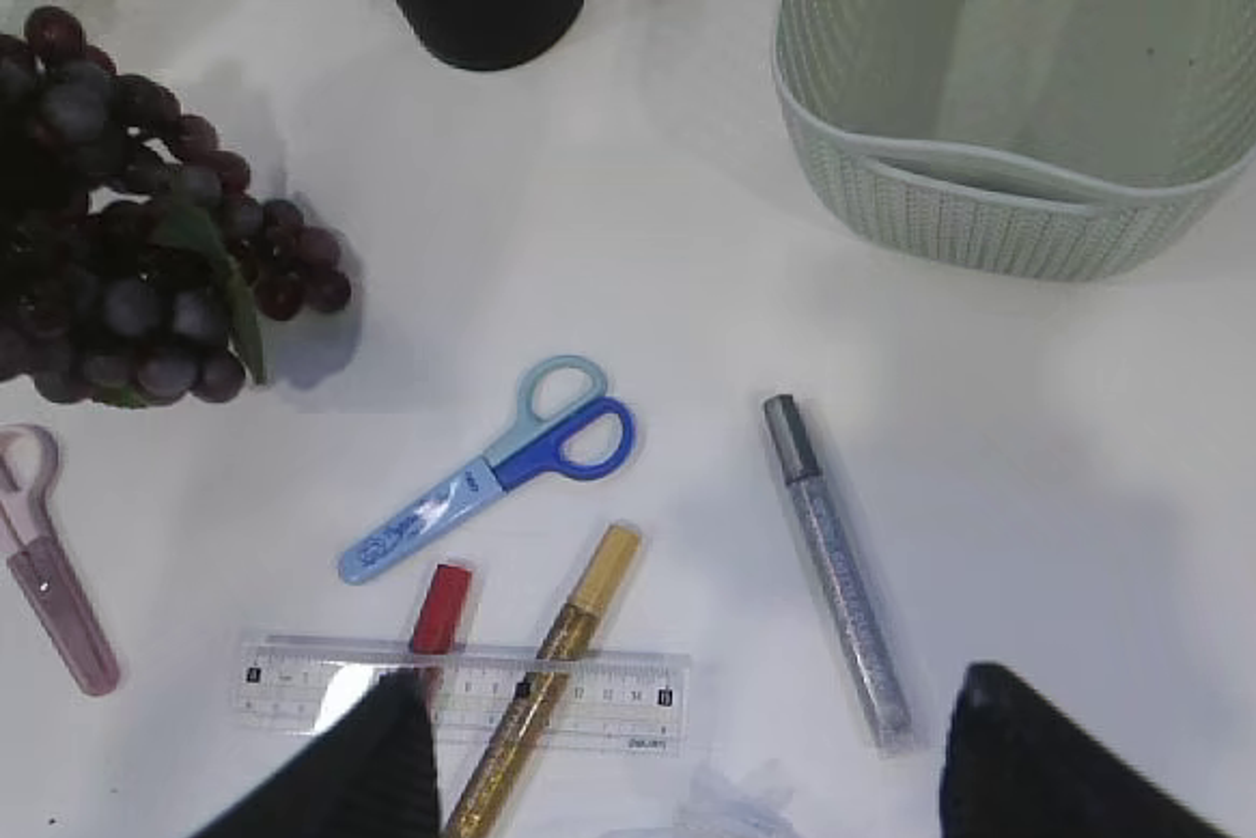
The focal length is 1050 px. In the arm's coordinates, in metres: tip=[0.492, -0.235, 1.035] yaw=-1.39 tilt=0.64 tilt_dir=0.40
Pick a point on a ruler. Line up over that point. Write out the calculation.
Ruler: at (464, 690)
Spot straight below the gripper: (785, 688)
Error right in the image ≈ -0.113 m
Error up in the image ≈ 0.000 m
Image right, in the arm's axes = (cos(yaw), sin(yaw)) = (cos(-1.39), sin(-1.39)) = (0.180, -0.984)
Image up, in the arm's axes = (-sin(yaw), cos(yaw)) = (0.984, 0.180)
Move = error right · image right + error up · image up = -0.113 · (0.180, -0.984) + 0.000 · (0.984, 0.180) = (-0.020, 0.111) m
Goal = tip + move = (0.492, -0.235) + (-0.020, 0.111) = (0.472, -0.124) m
Distance to move = √((-0.020)² + 0.111²) = 0.113 m
Lined up before moving (within 0.02 m)? 0.113 ≥ 0.02, so no
